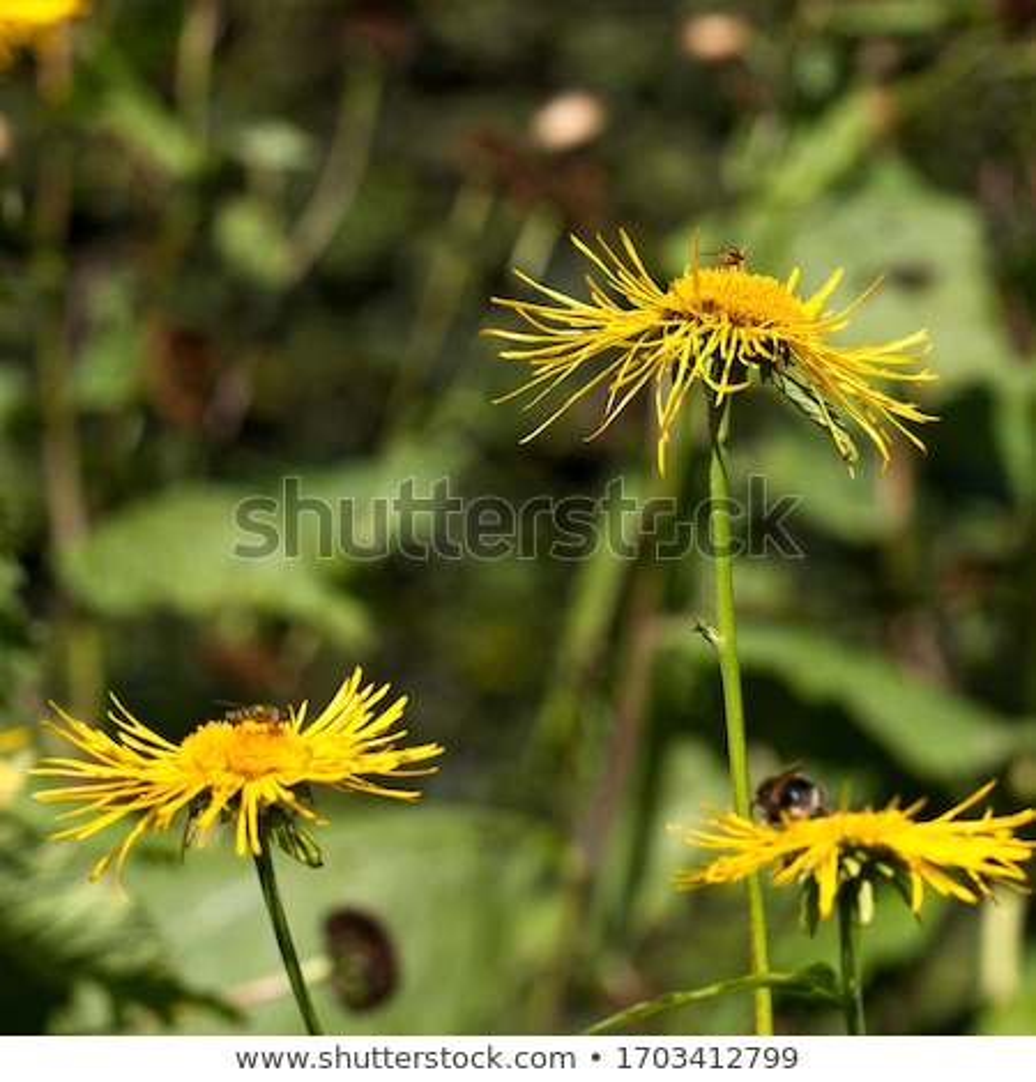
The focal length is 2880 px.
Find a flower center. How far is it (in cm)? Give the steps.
Position in the image: (735, 298)
Endpoints: (668, 291), (804, 311)
Size in the image = √((804 − 668)² + (311 − 291)²) = 137 px
Physical size ≈ 2.5 cm
Distance = focal length × physical size ÷ size in the image = 2880 × 2.5 ÷ 137 = 52.6 cm
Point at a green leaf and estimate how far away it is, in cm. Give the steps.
Position in the image: (203, 567)
Endpoints: (72, 546), (364, 608)
Size in the image = √((364 − 72)² + (608 − 546)²) = 299 px
Physical size ≈ 10.5 cm
Distance = focal length × physical size ÷ size in the image = 2880 × 10.5 ÷ 299 = 101.1 cm
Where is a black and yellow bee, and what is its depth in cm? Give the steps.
Position in the image: (790, 797)
Endpoints: (756, 793), (825, 799)
Size in the image = √((825 − 756)² + (799 − 793)²) = 69 px
Physical size ≈ 1.2 cm
Distance = focal length × physical size ÷ size in the image = 2880 × 1.2 ÷ 69 = 50.1 cm
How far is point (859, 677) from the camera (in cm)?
100.0
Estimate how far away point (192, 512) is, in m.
1.029
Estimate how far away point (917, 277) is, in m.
1.036
